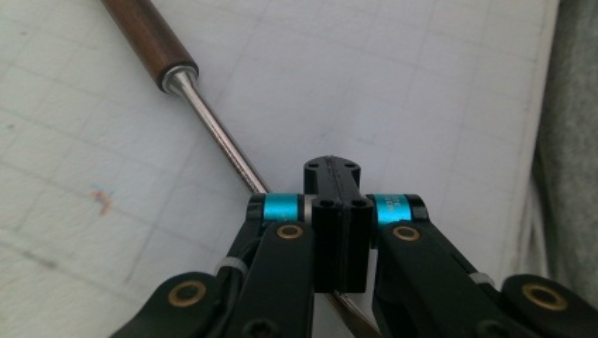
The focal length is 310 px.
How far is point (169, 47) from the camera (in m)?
0.12
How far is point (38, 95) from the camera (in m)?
0.13
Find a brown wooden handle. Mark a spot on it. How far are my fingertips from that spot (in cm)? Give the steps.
Where the fingertips would meet: pixel (325, 189), depth: about 11.4 cm
Brown wooden handle: pixel (161, 51), depth: about 11.7 cm
Ahead = object depth - fingertip depth = 11.7 - 11.4 = 0.3 cm
Right of the fingertips: about -6.3 cm
Down from the fingertips: about -5.3 cm
Distance = sqrt(ahead^2 + right^2 + down^2) = sqrt(0.3^2 + (-6.3)^2 + (-5.3)^2) = 8.2 cm
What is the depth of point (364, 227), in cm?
7.4
